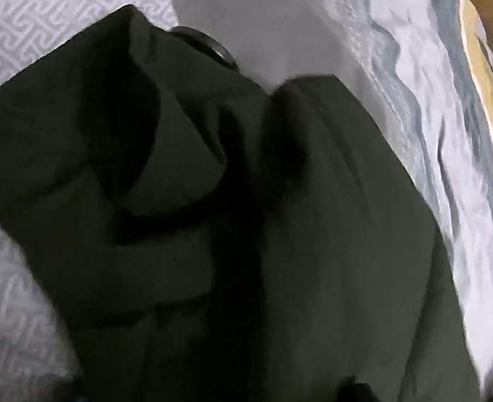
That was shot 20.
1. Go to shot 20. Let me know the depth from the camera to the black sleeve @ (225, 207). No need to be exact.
~0.12 metres
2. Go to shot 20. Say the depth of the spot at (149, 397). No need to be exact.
~0.10 metres
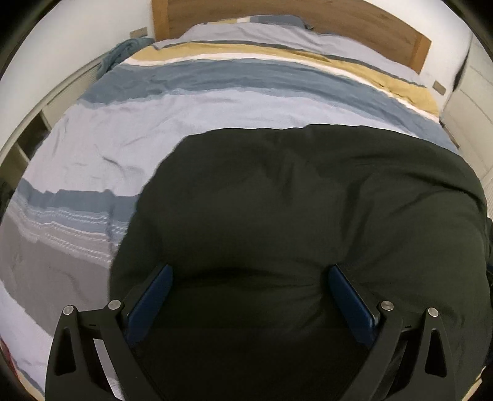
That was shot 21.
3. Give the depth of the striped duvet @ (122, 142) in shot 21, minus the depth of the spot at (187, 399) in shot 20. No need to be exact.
0.18 metres
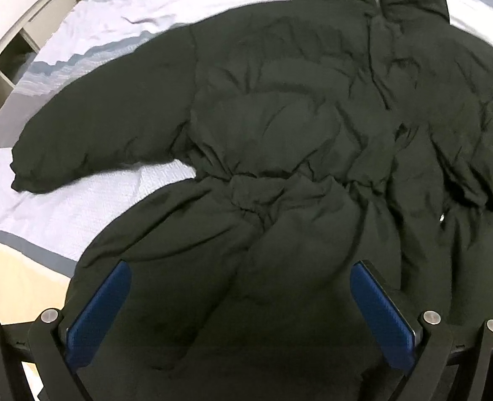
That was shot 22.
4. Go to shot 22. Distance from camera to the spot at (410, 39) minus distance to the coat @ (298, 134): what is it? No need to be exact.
~0.04 metres
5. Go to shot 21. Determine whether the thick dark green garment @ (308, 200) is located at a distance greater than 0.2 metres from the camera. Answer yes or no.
No
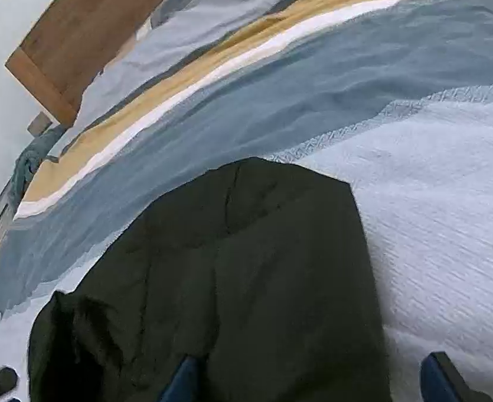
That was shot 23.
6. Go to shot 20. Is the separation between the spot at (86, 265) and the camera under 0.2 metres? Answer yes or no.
Yes
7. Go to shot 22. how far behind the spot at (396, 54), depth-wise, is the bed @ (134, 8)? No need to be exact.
~0.22 metres
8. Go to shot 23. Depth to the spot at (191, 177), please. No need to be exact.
~0.43 metres
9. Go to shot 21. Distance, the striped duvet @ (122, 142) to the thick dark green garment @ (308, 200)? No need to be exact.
~0.35 metres
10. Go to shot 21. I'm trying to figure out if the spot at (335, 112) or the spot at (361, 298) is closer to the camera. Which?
The spot at (361, 298)
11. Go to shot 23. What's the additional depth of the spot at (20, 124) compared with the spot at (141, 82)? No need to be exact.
~0.54 metres
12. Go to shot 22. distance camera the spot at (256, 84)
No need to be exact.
~0.24 metres
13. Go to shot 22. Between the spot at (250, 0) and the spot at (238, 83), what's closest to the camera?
The spot at (238, 83)
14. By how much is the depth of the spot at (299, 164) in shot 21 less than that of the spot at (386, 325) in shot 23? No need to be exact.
0.04 metres
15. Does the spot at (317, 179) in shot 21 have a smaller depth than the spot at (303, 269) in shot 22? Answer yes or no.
Yes
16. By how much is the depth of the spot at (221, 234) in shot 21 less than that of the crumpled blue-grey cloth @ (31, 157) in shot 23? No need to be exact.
1.15 metres
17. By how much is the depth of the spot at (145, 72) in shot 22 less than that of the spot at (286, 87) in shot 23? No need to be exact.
0.18 metres
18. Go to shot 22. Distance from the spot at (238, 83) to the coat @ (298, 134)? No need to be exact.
~0.10 metres
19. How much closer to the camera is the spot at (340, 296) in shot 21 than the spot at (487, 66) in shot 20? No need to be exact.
0.73 metres
